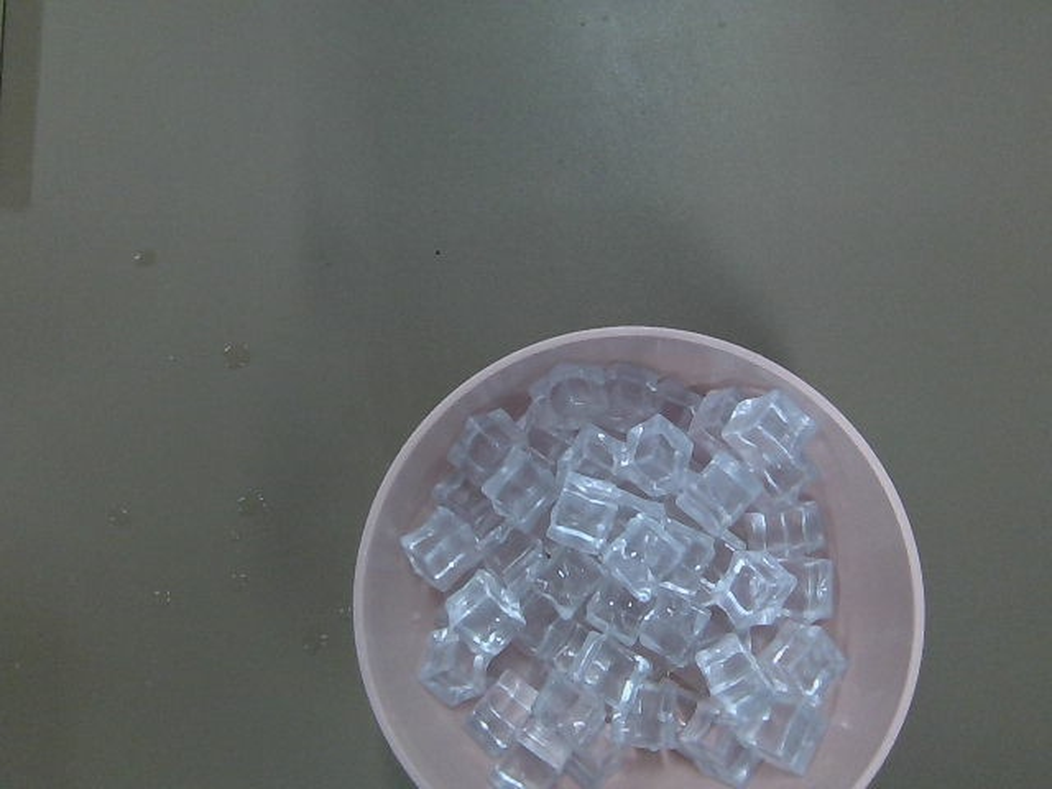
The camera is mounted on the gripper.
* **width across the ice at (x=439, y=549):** 2.7 cm
